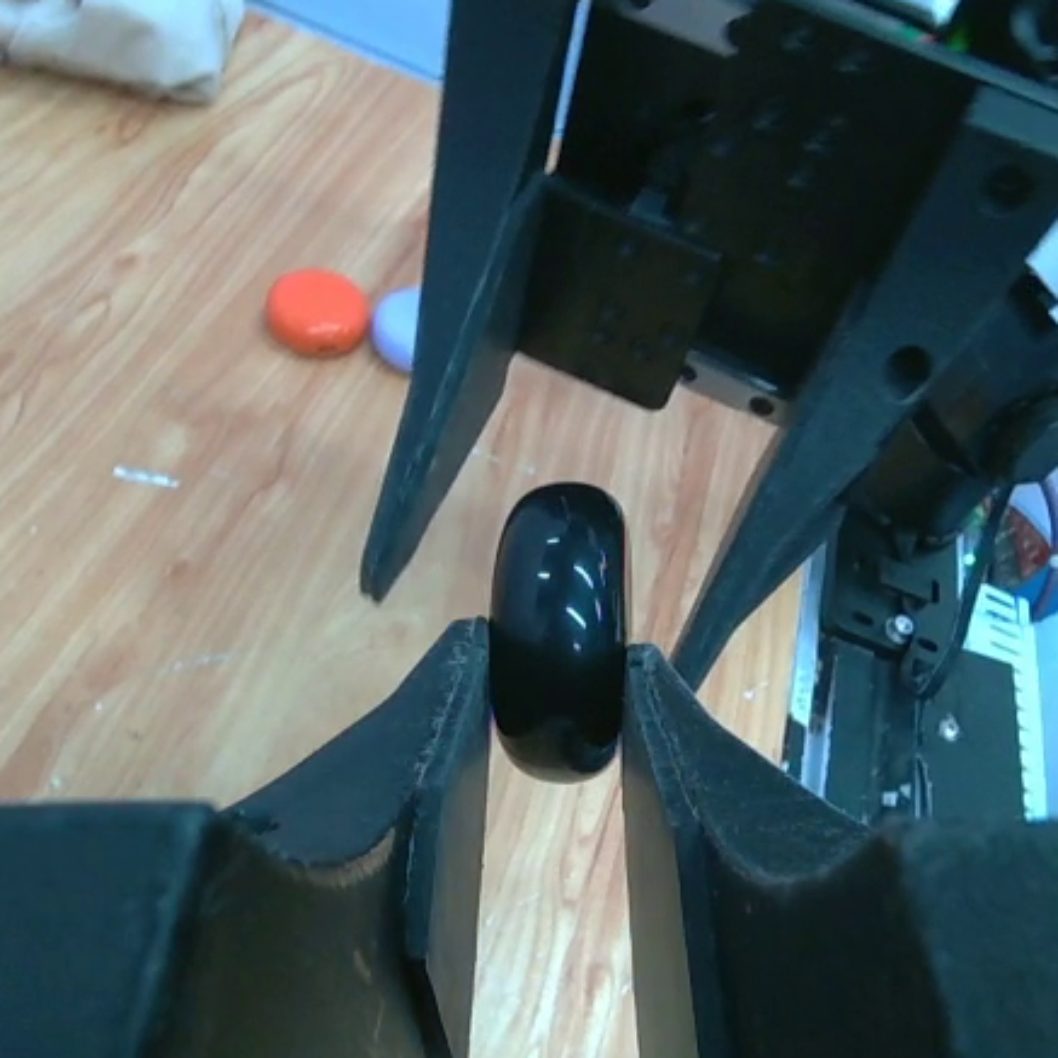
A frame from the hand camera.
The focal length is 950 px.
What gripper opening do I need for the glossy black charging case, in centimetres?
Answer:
2.0 centimeters
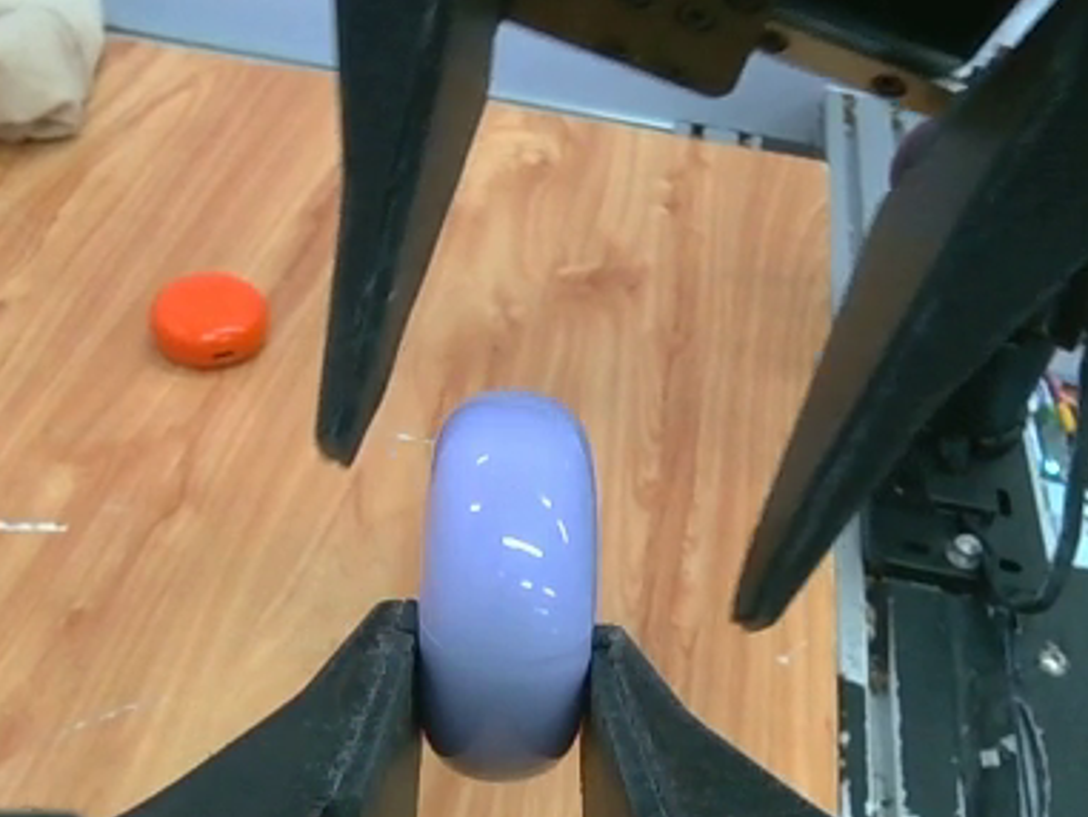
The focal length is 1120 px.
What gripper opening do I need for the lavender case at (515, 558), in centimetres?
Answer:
2.0 centimeters
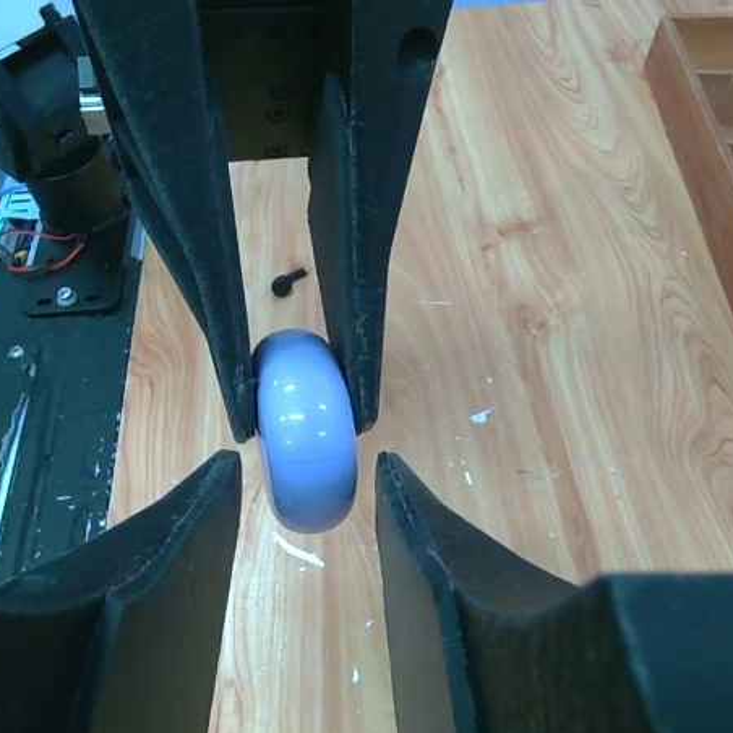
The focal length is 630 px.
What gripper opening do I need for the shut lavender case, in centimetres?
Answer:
2.1 centimeters
